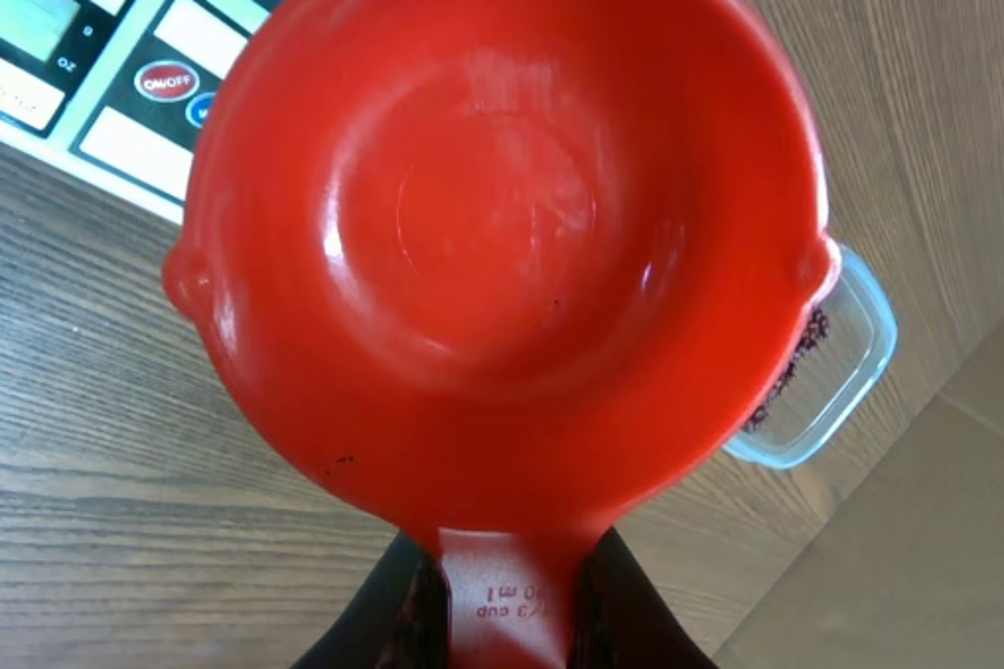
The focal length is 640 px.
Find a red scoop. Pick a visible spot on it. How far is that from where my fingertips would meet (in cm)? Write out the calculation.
Where the fingertips would meet: pixel (514, 542), depth ≈ 9.5 cm
Red scoop: pixel (503, 265), depth ≈ 9.2 cm
Ahead = object depth - fingertip depth = 9.2 - 9.5 = -0.3 cm
Right of the fingertips ≈ -0.2 cm
Down from the fingertips ≈ -4.1 cm
Distance = sqrt(ahead^2 + right^2 + down^2) = sqrt((-0.3)^2 + (-0.2)^2 + (-4.1)^2) = 4.1 cm
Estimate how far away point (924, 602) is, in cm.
69.5
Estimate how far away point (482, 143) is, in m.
0.090
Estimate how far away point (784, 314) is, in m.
0.080
